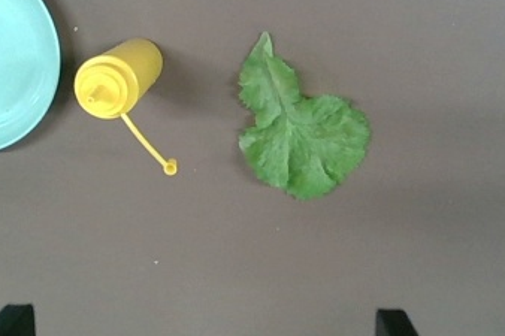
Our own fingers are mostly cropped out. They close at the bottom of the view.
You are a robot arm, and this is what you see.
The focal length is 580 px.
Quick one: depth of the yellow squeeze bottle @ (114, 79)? 41.1 cm, roughly.
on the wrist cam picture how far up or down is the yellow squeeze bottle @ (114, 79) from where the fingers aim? Jog 5.3 cm up.
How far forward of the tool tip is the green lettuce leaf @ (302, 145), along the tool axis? 40.8 cm forward.
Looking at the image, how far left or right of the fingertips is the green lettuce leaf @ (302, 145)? 6.8 cm right.
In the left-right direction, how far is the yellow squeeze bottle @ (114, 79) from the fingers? Something like 8.2 cm left.
